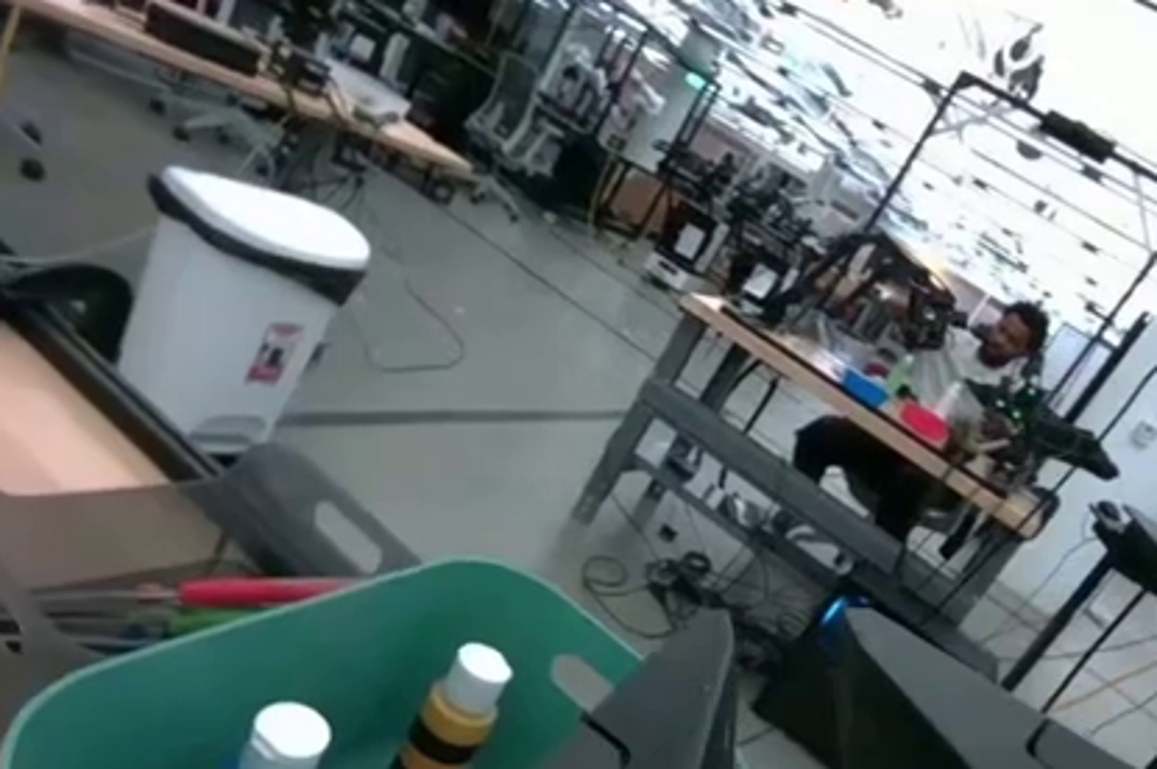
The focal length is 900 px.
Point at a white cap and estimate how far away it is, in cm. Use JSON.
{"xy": [288, 736], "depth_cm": 32.3}
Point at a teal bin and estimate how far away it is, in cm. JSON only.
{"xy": [121, 745], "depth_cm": 29.8}
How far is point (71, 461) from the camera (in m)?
0.549
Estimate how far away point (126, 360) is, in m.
1.984
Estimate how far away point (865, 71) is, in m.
4.470
